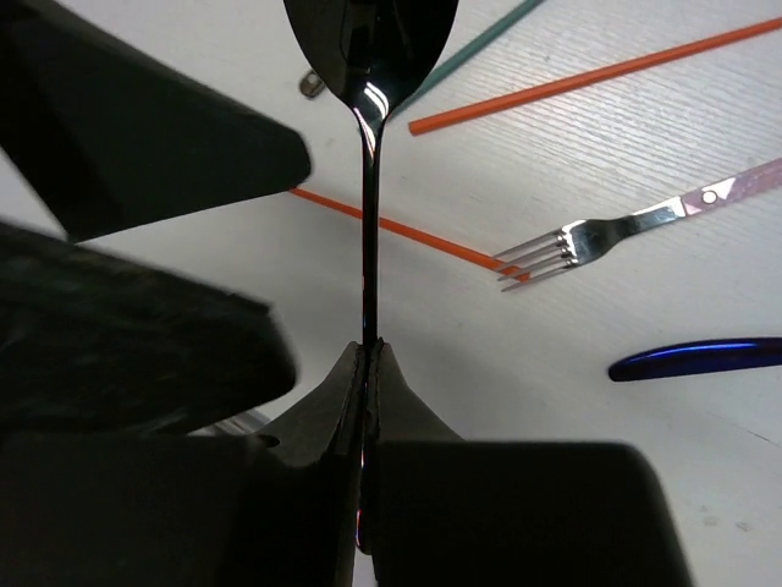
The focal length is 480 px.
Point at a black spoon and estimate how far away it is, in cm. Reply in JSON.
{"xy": [367, 37], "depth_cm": 10.7}
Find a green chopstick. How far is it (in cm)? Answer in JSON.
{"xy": [477, 43], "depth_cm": 26.8}
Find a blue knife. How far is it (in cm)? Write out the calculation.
Pixel: (697, 357)
Endpoints: (693, 343), (696, 373)
Size in the image = sqrt((696 - 693)**2 + (373 - 343)**2) = 30 px
Physical size ~ 1.7 cm
Distance from the camera = focal length * physical size / size in the image = 480 * 1.7 / 30 = 27.2 cm
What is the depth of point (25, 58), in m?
0.11
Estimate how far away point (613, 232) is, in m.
0.26
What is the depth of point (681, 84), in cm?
24.1
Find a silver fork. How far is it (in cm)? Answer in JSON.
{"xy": [611, 226], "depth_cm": 25.9}
